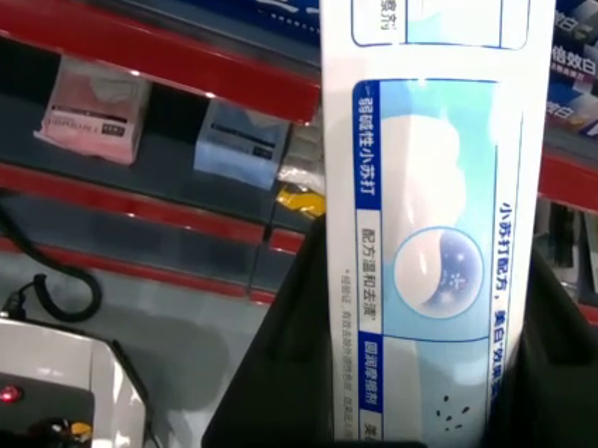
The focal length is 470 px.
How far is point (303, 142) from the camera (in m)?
0.703
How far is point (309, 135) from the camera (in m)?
0.709
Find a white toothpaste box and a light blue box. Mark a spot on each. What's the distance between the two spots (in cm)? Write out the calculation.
White toothpaste box: pixel (436, 51), depth ~ 6.8 cm
Light blue box: pixel (241, 140), depth ~ 67.1 cm
Difference in the image plane ~ 22.6 cm
Depth difference = 67.1 - 6.8 = 60.3 cm
Distance = sqrt(difference in the image plane**2 + depth difference**2) = sqrt(22.6**2 + 60.3**2) = 64.4 cm
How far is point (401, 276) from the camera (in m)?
0.076
